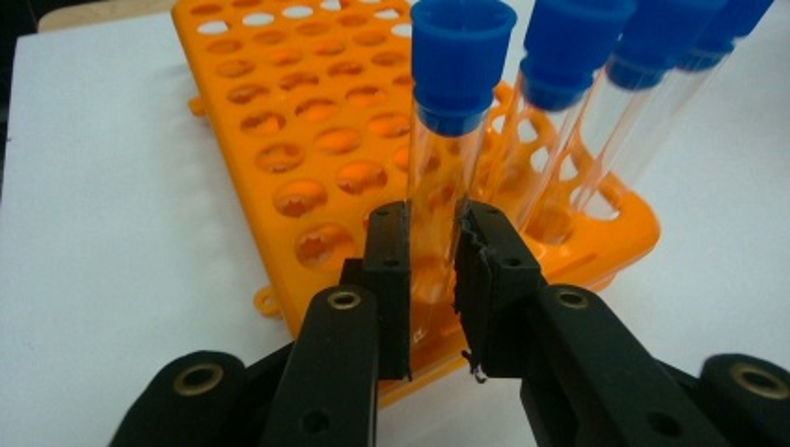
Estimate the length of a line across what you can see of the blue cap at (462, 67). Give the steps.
True span ≈ 1.3 cm
Edges: (412, 67), (502, 67)
Span in the image = 502 − 412 = 90 px
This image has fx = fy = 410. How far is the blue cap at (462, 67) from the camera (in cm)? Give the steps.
Depth = focal length × true span ÷ span in the image = 410 × 1.3 ÷ 90 = 5.9 cm
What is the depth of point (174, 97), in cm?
25.1
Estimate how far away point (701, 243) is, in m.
0.190
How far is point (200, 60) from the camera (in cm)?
18.9
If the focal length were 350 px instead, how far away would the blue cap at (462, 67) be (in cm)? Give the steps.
Depth = focal length × true span ÷ span in the image = 350 × 1.3 ÷ 90 = 5.1 cm
